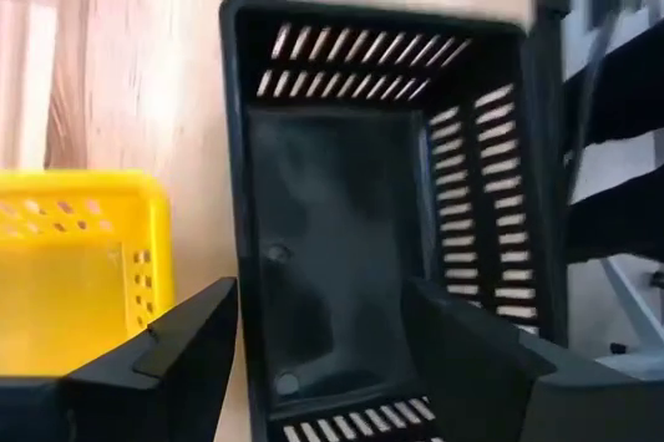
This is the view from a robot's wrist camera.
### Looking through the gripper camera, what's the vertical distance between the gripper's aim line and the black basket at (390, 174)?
Up: 1.4 centimetres

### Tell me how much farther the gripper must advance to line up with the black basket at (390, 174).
8.8 centimetres

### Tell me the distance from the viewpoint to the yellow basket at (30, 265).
14.0 centimetres

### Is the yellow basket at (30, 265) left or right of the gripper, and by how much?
Left: 10.1 centimetres

